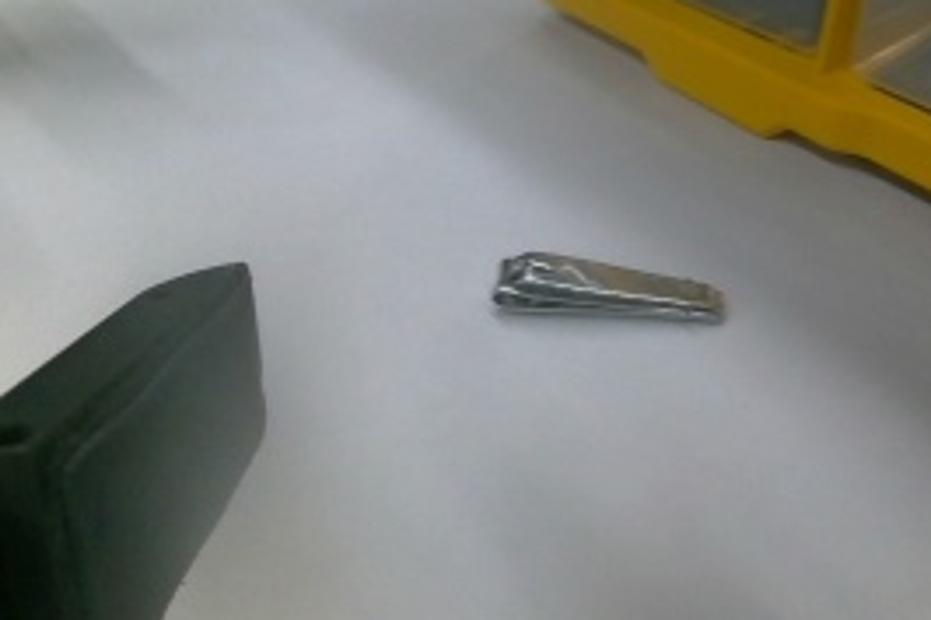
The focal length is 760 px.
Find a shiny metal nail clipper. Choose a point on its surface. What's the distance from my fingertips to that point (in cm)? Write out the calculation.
Where the fingertips would meet: pixel (608, 285), depth ≈ 11.2 cm
Shiny metal nail clipper: pixel (551, 285), depth ≈ 19.0 cm
Forward = object depth − fingertip depth = 19.0 − 11.2 = 7.8 cm
Right of the fingertips ≈ -0.8 cm
Down from the fingertips ≈ 0.5 cm
Total distance = √(forward² + right² + down²) = √(7.8² + (-0.8)² + 0.5²) = 7.9 cm
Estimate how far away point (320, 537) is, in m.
0.152
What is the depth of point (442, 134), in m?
0.256
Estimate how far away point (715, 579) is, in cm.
14.2
